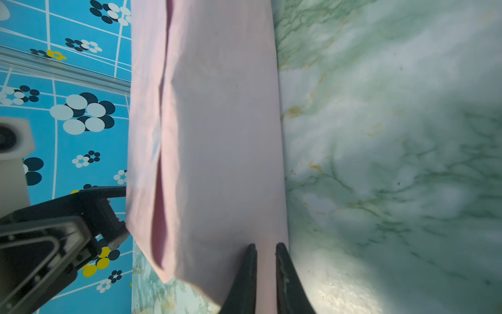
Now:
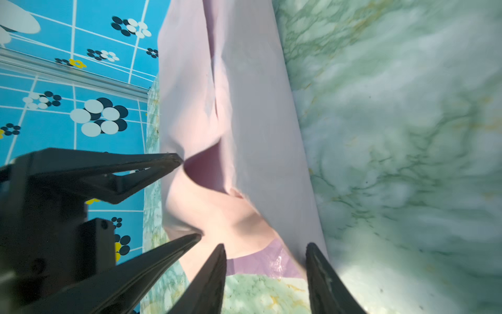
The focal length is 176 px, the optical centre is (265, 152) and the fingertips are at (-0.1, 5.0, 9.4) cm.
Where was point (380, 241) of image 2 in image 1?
[420, 264]
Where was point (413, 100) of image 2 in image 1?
[470, 67]
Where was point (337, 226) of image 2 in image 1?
[356, 241]
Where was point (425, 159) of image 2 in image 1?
[492, 150]
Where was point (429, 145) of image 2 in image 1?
[498, 129]
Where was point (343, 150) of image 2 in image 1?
[363, 141]
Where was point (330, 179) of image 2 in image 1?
[346, 180]
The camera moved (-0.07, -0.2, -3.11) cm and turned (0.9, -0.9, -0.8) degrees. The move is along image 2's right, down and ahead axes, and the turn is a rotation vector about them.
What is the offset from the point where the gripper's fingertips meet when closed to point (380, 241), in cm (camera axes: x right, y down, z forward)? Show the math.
In image 1: (420, 264)
Lens distortion: small
With the camera's turn undone = (420, 264) rotated by (-0.9, 0.9, 0.8) degrees = (425, 272)
Disparity in x = 425 - 380 = 45 px
Pixels from centre = 425 - 265 = 160 px
Depth = (focal length · move right - pixels from centre · move ahead) / disparity = (176 · (-0.07) - 160 · (-3.11)) / 45 = (-12.32 - (-497.6)) / 45 = 485.28 / 45 = 10.8 cm
Right of the camera ≈ 7.0 cm
Down from the camera ≈ 5.2 cm
From the fingertips = (right, down, depth) - fingertips = (7.0, 5.2, 10.8) - (-0.1, 5.0, 9.4) = (7.1, 0.2, 1.4) cm
Between the fingers? no
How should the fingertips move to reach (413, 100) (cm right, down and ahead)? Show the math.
In image 1: (470, 67)
Lens distortion: small
With the camera's turn undone = (470, 67) rotated by (-0.9, 0.9, 0.8) degrees = (476, 72)
Disparity in x = 476 - 413 = 63 px
Pixels from centre = 476 - 265 = 211 px
Depth = (focal length · move right - pixels from centre · move ahead) / disparity = (176 · (-0.07) - 211 · (-3.11)) / 63 = (-12.32 - (-656.21)) / 63 = 643.89 / 63 = 10.2 cm
Right of the camera ≈ 8.6 cm
Down from the camera ≈ -2.8 cm
From the fingertips = (right, down, depth) - fingertips = (8.6, -2.8, 10.2) - (-0.1, 5.0, 9.4) = (8.7, -7.8, 0.8) cm
Between the fingers? no
